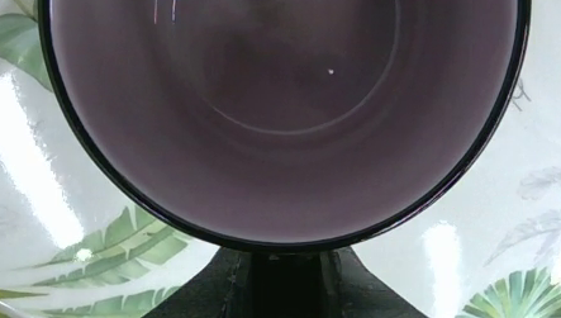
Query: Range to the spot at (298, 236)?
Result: About 105 mm.
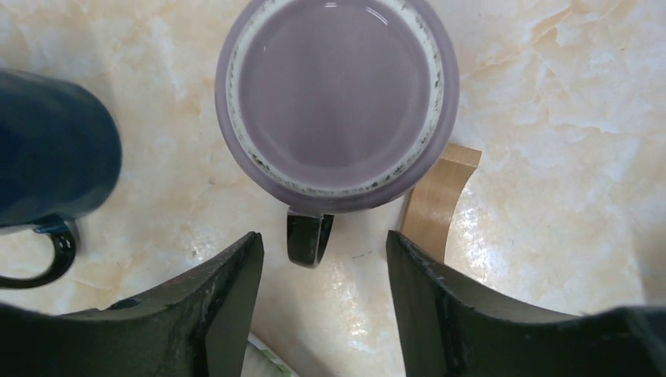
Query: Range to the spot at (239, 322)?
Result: About 110 mm.
